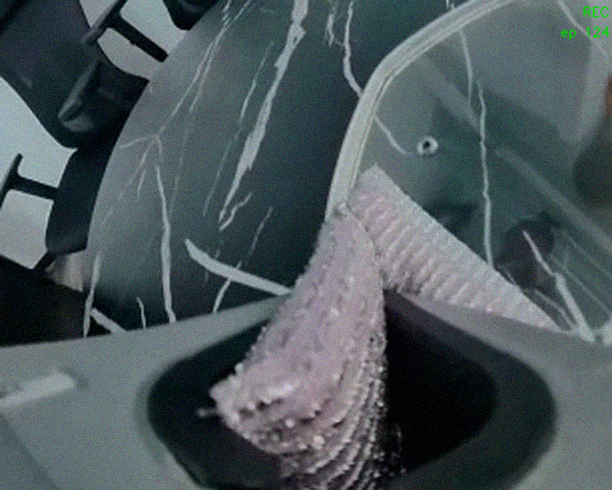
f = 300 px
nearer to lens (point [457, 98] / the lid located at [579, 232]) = the lid located at [579, 232]
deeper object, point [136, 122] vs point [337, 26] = point [136, 122]
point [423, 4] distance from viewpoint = 17.1 centimetres
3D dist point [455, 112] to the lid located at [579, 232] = 9.1 centimetres
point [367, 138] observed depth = 16.6 centimetres
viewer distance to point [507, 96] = 12.8 centimetres
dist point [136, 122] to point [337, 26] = 25.8 centimetres
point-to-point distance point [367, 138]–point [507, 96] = 8.7 centimetres
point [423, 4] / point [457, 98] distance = 10.7 centimetres
